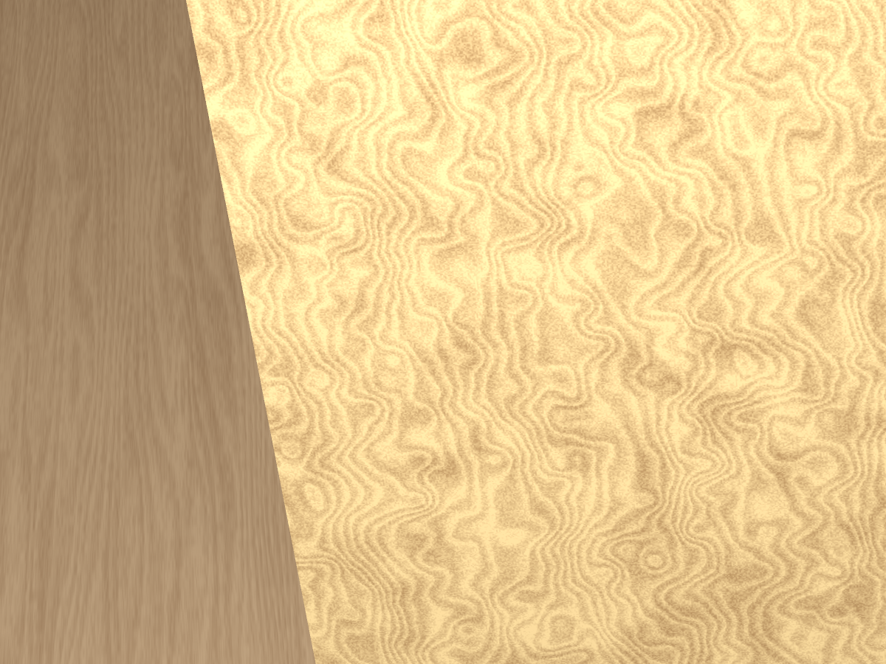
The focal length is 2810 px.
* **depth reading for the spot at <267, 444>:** 1.21 m
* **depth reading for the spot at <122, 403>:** 1.25 m
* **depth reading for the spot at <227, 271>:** 1.33 m
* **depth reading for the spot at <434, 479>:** 0.68 m
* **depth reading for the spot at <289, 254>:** 0.65 m
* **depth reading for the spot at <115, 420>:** 1.24 m
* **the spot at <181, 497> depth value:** 1.19 m
